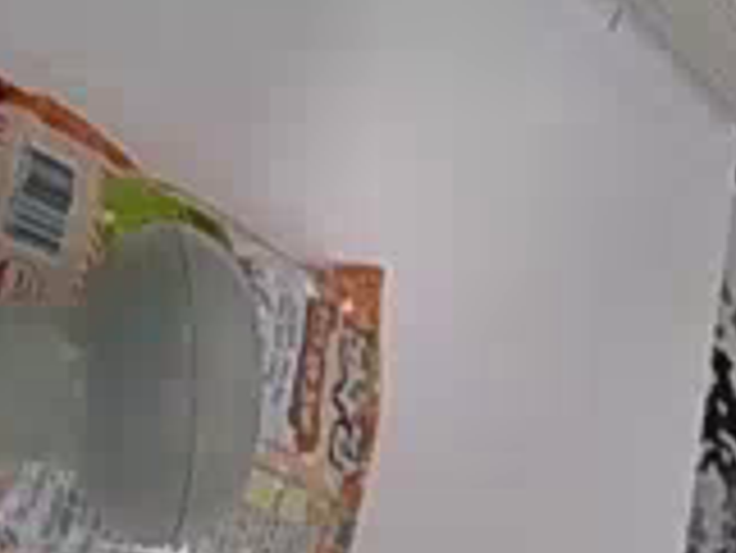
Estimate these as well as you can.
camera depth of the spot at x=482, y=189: 0.504m
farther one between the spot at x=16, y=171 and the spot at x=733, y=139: The spot at x=733, y=139
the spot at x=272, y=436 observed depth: 0.316m
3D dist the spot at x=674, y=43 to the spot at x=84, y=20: 0.391m
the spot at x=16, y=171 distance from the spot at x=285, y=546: 0.146m
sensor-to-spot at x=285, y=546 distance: 0.320m
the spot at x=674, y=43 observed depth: 0.631m
